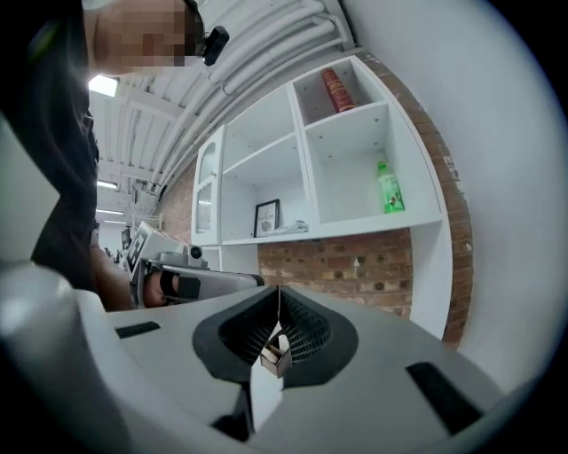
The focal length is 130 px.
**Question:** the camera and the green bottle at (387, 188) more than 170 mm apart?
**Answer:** yes

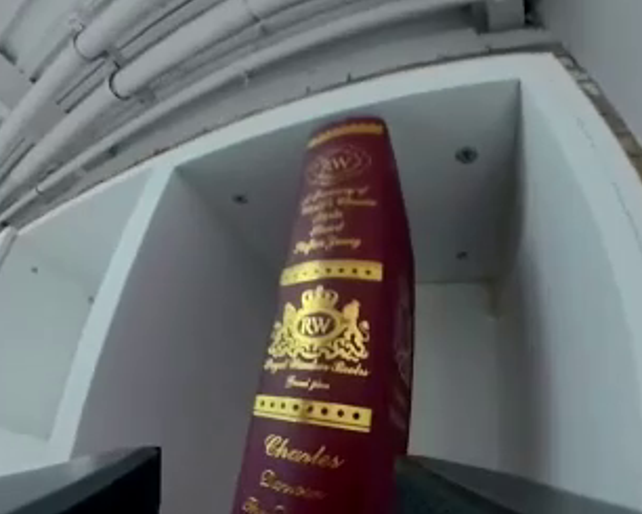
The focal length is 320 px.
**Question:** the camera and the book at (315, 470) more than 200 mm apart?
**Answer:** no

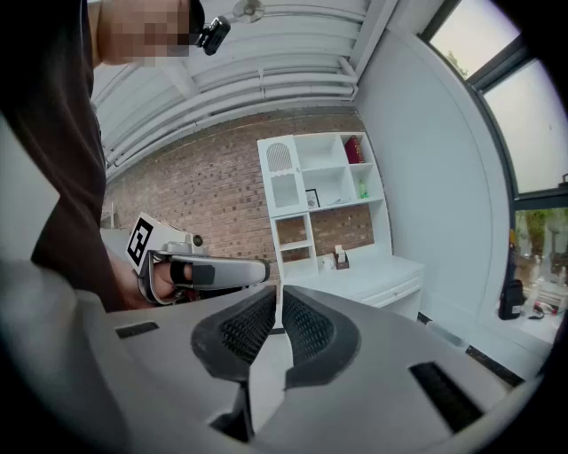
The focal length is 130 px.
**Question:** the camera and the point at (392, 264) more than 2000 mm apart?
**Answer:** no

